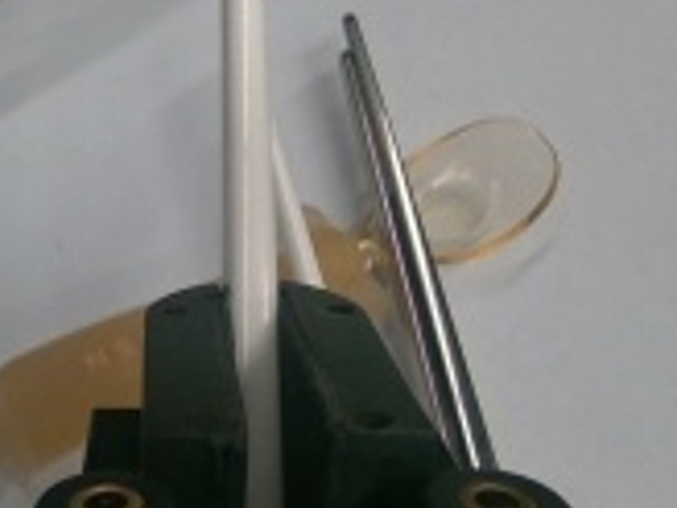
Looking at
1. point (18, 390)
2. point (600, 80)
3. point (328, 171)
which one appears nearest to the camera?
point (18, 390)

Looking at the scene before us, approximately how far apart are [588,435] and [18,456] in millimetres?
111

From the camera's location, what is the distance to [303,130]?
212 millimetres

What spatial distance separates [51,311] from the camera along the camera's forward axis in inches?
6.48

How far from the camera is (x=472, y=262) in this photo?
204 millimetres

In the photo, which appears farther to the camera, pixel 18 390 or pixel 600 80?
pixel 600 80

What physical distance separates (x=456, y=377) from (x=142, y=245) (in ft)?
0.218

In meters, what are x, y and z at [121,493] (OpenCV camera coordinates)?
(-0.017, 0.019, 0.070)

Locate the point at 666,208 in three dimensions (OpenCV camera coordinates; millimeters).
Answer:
(76, -10, 232)

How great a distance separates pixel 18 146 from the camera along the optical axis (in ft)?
0.605

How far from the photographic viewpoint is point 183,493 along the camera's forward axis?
0.075 metres

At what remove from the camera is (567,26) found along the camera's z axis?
26.3 centimetres

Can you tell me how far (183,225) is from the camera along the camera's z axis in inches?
7.32

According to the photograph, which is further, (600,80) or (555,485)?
(600,80)

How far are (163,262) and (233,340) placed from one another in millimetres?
88

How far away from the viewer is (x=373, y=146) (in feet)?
0.659

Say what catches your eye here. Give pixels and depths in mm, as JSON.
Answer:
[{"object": "white chopstick", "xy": [241, 55], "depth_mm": 137}, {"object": "translucent amber spoon", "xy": [476, 187], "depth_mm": 218}]

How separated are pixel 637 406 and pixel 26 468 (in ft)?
0.406
